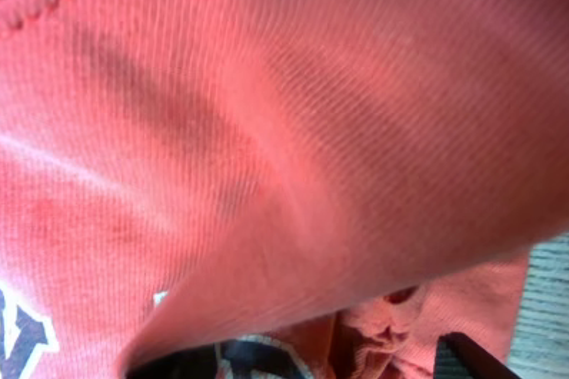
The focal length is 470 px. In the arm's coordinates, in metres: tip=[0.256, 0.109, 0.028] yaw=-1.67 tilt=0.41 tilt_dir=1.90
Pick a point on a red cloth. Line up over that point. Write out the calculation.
Red cloth: at (265, 123)
Spot straight below the gripper: (336, 324)
Gap right in the image ≈ -0.016 m
Gap up in the image ≈ 0.044 m
Image right, in the arm's axes = (cos(yaw), sin(yaw)) = (cos(-1.67), sin(-1.67)) = (-0.099, -0.995)
Image up, in the arm's axes = (-sin(yaw), cos(yaw)) = (0.995, -0.099)
Move = gap right × image right + gap up × image up = -0.016 × (-0.099, -0.995) + 0.044 × (0.995, -0.099) = (0.045, 0.012) m
Target = tip + move = (0.256, 0.109) + (0.045, 0.012) = (0.301, 0.121) m
Distance to move = √(0.045² + 0.012²) = 0.047 m
Lined up before the move (within 0.02 m)? 0.047 ≥ 0.02, so no
